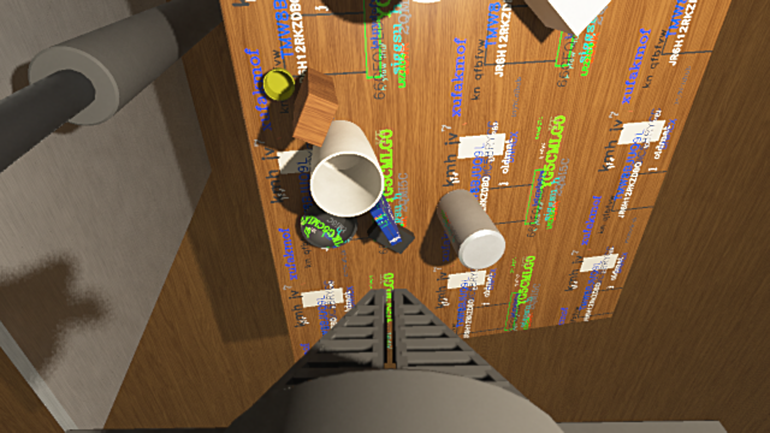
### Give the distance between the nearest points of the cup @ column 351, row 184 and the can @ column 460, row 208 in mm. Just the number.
137

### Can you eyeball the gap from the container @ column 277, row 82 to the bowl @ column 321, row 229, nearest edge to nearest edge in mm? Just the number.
152

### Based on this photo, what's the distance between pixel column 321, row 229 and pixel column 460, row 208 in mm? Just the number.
212

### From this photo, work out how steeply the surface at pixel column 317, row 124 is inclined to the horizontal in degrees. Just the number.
0

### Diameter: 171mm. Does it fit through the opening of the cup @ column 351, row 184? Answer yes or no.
No.

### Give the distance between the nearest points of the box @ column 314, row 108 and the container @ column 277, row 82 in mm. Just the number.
7

